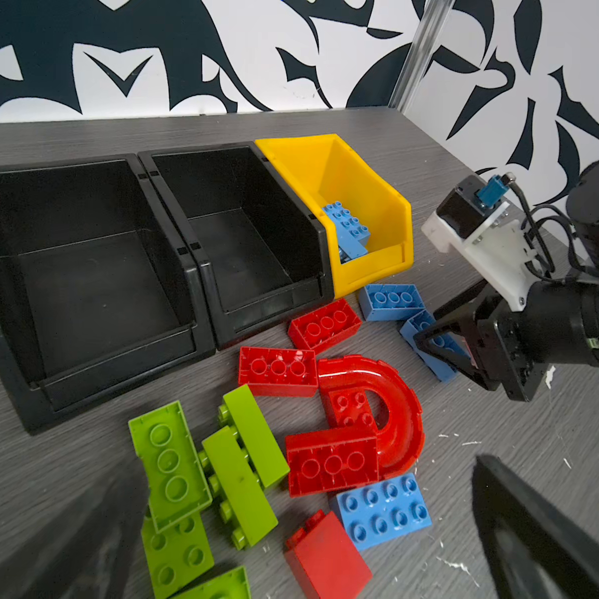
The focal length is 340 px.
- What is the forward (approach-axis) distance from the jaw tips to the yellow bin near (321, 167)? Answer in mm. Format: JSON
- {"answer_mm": 399}
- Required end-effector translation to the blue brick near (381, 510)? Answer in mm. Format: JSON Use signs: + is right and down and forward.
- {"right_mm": 55, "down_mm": 147, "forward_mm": 81}
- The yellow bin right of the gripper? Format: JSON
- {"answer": true}
